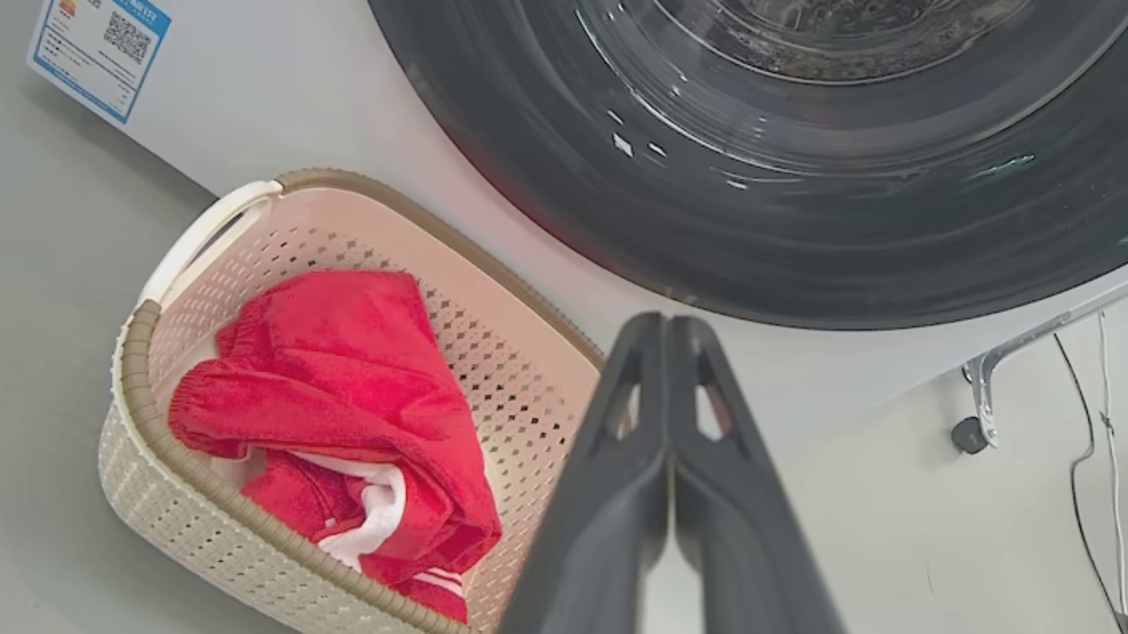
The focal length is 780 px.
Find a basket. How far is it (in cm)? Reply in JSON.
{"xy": [310, 221], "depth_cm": 45.7}
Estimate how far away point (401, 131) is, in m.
0.453
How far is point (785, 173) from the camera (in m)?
0.414
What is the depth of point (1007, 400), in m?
1.447
